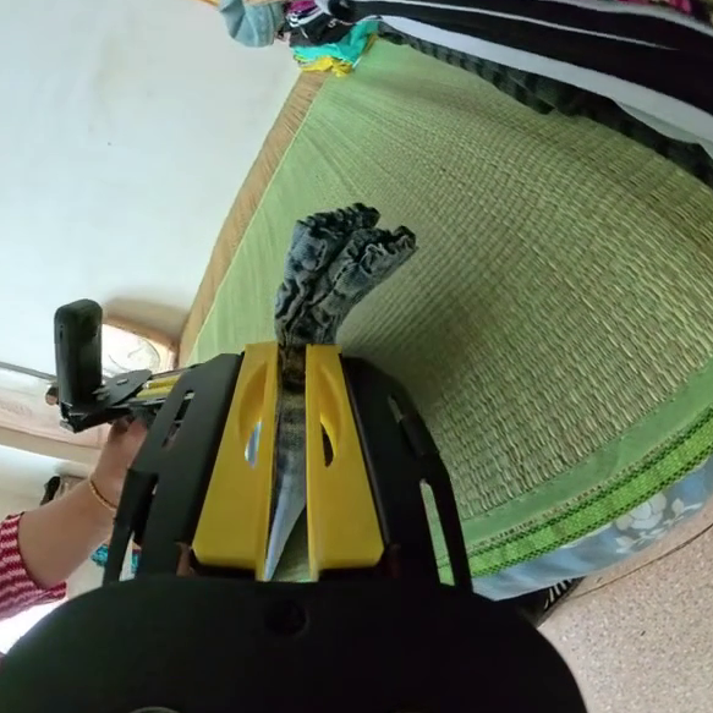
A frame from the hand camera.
- How far is it from the point at <549, 462> over to the point at <40, 486>, in cm?
- 409.9 cm
- camera distance: the point at <36, 445> less than the point at <89, 155>? (Y/N)
- N
- What's the distance to the point at <62, 466> from the camera position, in cm?
- 216.5 cm
- If I'm looking through this camera, how far away is the point at <56, 242>, in cm?
- 97.6 cm
- Say the depth of the point at <115, 181>. [cm]
- 92.5 cm
- Tell which is farther away: the point at <549, 462> or the point at <40, 486>.
- The point at <40, 486>
